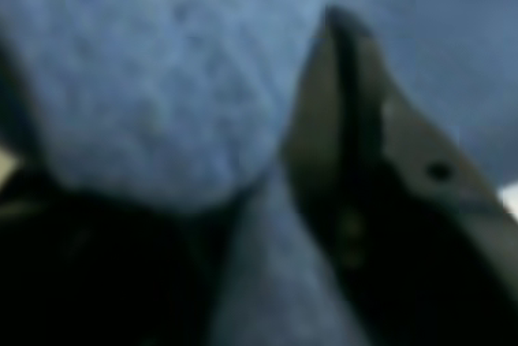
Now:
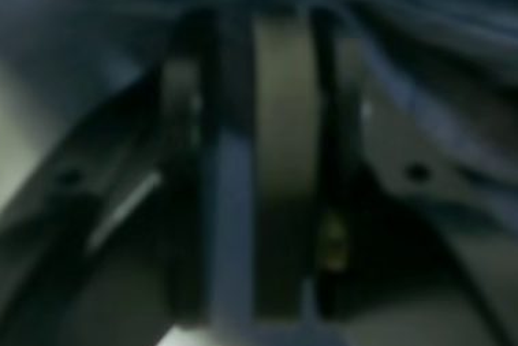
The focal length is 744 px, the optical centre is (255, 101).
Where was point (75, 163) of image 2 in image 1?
on the gripper
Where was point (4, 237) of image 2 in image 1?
on the gripper
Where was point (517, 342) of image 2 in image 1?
on the gripper
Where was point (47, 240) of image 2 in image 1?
on the gripper
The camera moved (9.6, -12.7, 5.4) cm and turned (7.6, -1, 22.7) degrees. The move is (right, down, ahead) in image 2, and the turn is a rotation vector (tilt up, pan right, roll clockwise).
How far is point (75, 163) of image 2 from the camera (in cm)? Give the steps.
Match in image 1: it moves with the camera, so can't triangulate
Depth: about 8.9 cm
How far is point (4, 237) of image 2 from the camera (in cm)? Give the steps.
Match in image 1: it moves with the camera, so can't triangulate
Depth: about 7.6 cm
